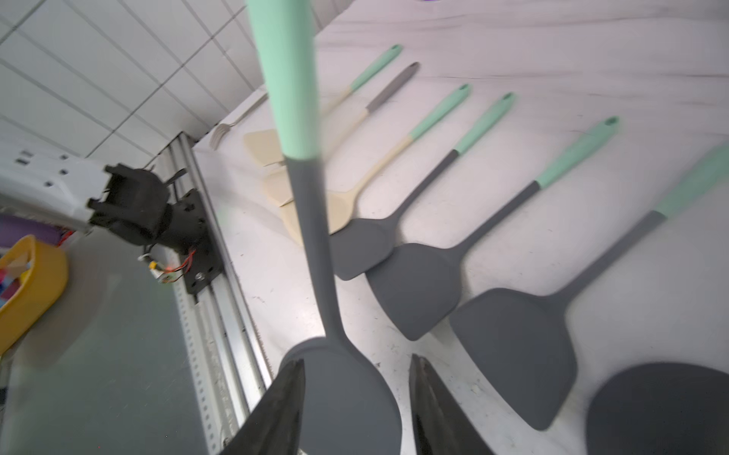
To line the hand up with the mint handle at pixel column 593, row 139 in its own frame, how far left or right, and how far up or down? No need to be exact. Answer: right: 26 cm; up: 4 cm
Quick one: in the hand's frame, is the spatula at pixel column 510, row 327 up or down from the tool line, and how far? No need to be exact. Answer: down: 9 cm
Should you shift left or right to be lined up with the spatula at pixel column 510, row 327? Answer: right
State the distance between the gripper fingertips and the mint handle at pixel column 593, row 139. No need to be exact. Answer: roughly 35 cm
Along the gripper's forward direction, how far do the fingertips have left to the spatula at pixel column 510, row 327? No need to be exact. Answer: roughly 11 cm
